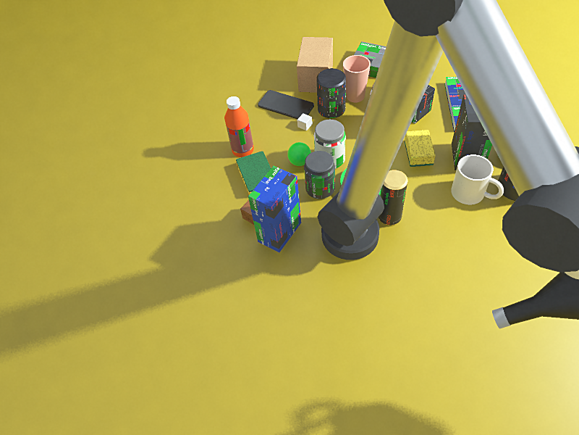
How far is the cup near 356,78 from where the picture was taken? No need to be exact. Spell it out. one hundred thirty-seven centimetres
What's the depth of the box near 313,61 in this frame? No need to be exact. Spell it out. one hundred forty-two centimetres
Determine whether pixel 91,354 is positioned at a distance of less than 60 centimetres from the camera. no
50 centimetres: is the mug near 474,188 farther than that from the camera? yes
